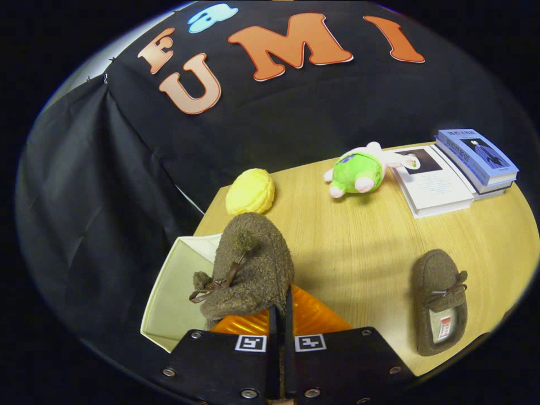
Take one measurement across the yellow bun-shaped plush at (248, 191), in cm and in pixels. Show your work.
Actual span ~ 13.6 cm
Opposite edges: (227, 193), (274, 189)
Span in the image = sqrt((274 - 227)**2 + (193 - 189)**2) = 47 px
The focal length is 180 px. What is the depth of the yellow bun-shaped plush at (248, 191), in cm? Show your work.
Distance = focal length * actual span / span in the image = 180 * 13.6 / 47 = 52.1 cm
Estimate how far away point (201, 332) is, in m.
0.06
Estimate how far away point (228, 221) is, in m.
0.59
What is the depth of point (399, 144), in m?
0.56
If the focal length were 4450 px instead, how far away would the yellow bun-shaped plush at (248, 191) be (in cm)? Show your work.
Distance = focal length * actual span / span in the image = 4450 * 13.6 / 47 = 1287.7 cm
